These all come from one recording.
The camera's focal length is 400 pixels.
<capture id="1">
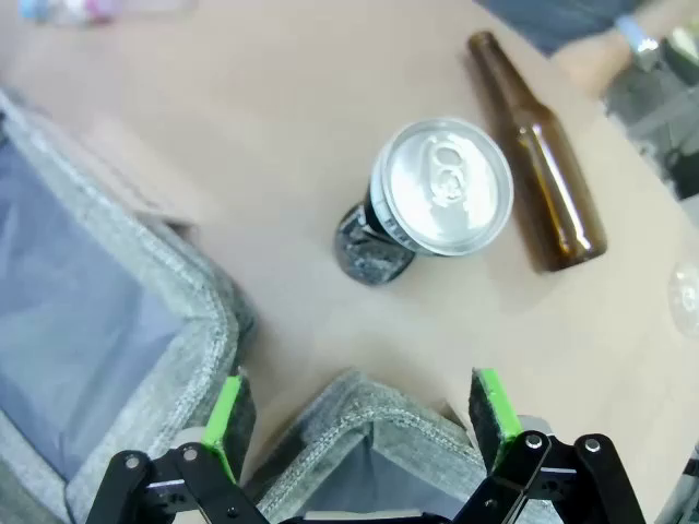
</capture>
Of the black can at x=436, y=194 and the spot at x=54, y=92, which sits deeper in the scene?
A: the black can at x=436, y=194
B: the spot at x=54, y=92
B
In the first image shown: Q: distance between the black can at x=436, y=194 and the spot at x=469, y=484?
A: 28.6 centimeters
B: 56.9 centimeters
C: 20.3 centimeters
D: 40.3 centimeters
C
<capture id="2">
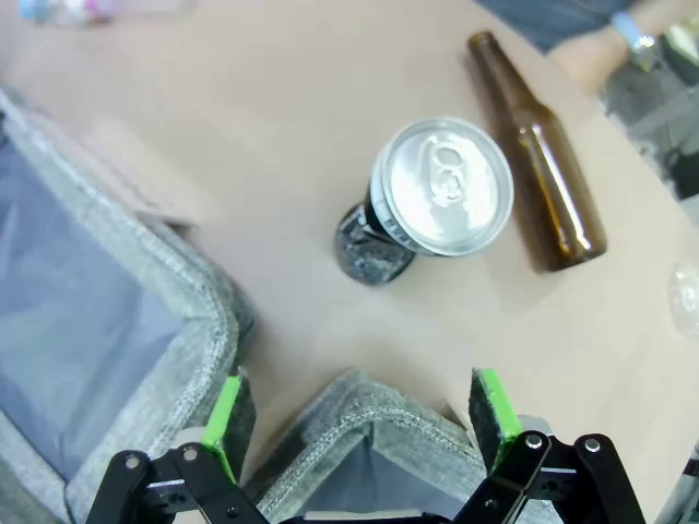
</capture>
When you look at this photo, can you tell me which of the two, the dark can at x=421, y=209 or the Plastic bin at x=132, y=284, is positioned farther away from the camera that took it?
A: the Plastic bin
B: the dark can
A
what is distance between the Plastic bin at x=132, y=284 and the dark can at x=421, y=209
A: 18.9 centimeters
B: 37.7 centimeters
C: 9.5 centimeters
A
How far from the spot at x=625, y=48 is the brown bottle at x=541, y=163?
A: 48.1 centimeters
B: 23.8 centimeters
B
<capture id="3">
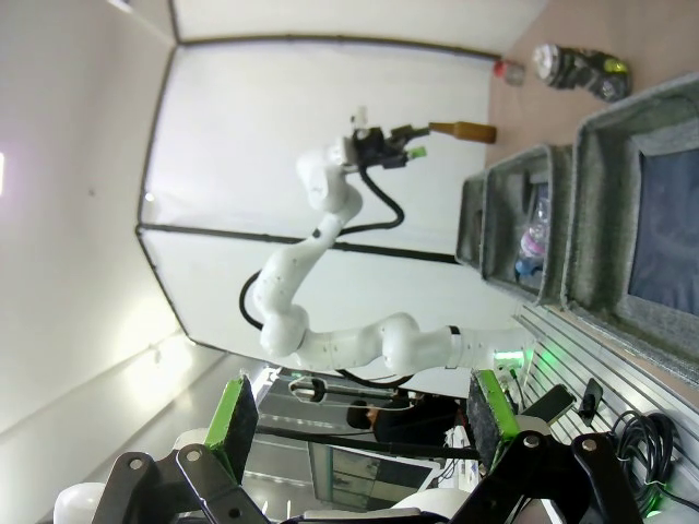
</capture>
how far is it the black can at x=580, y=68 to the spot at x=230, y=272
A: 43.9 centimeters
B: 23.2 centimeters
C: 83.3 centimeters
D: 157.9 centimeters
D
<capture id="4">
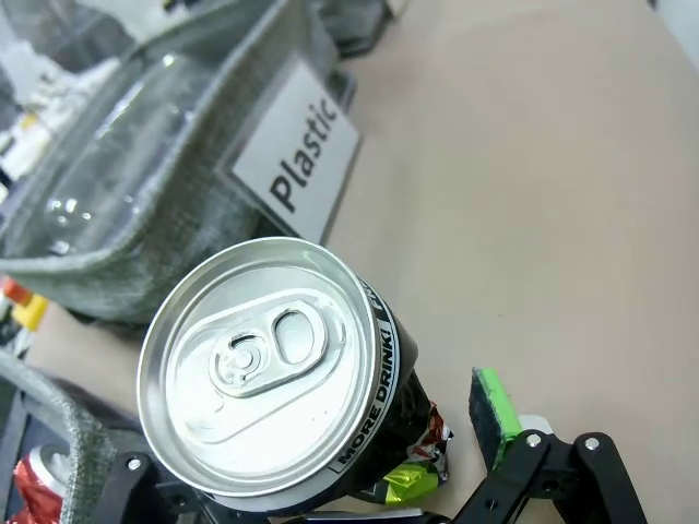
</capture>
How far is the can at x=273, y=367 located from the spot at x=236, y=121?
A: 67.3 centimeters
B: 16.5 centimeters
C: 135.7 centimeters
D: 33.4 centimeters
B
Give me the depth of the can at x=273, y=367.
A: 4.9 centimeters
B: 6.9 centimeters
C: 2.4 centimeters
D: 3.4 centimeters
B
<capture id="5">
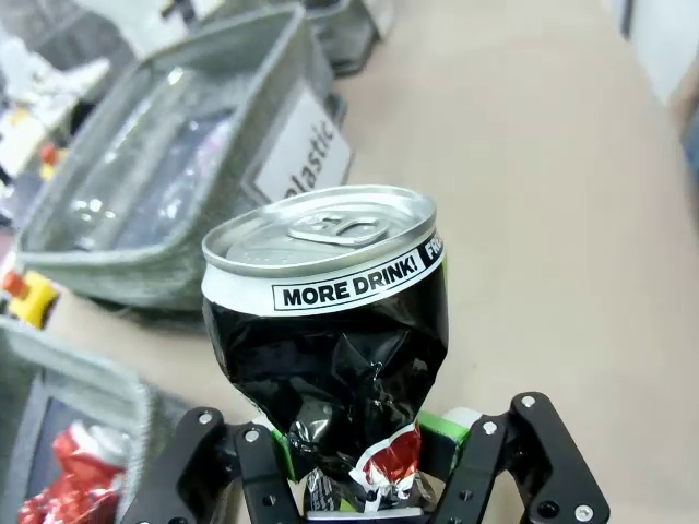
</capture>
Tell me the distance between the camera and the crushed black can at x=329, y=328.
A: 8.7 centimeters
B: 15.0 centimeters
A
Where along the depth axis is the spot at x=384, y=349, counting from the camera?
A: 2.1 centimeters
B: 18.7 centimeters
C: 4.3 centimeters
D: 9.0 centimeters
D
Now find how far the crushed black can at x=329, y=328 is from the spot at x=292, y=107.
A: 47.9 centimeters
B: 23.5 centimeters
B
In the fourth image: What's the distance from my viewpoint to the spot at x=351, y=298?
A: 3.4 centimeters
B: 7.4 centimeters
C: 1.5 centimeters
B
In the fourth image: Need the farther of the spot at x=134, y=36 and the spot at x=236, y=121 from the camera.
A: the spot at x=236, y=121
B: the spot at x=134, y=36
B
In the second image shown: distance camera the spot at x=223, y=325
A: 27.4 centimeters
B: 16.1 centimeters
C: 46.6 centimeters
B
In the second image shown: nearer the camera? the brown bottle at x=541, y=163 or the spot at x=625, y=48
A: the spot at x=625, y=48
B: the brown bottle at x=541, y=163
B
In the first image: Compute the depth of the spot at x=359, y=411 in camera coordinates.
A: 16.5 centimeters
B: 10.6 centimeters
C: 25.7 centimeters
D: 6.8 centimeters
A
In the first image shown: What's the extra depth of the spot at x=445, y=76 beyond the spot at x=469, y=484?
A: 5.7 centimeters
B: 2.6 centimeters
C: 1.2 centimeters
A
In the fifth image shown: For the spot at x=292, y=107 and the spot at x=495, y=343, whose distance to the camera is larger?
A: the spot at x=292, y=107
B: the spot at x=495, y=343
A
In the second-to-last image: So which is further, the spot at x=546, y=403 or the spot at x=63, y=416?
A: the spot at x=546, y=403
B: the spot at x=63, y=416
A
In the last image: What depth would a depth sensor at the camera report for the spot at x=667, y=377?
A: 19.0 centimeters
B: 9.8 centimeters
A
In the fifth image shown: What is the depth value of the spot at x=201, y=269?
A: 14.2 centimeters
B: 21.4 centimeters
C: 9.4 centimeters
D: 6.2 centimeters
B
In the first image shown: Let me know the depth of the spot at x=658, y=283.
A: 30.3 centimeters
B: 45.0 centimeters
A
